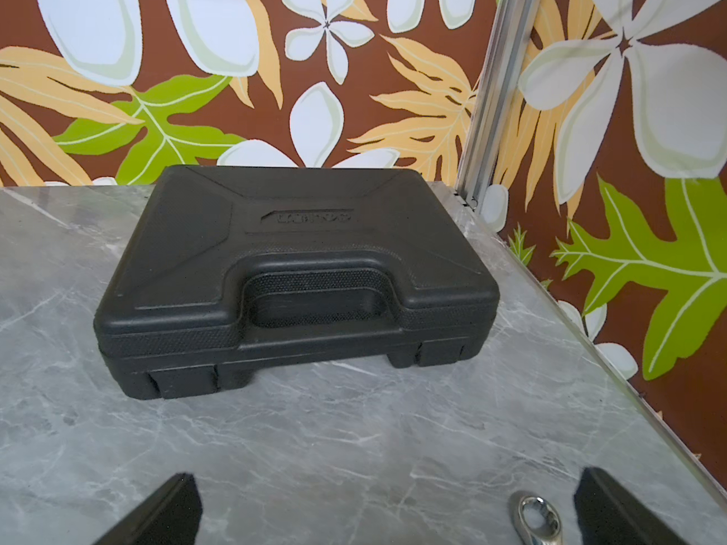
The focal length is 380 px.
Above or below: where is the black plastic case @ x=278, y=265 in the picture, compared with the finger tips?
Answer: above
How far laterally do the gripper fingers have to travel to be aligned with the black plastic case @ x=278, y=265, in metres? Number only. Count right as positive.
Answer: -0.064
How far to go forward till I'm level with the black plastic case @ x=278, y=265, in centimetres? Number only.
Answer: 15.1
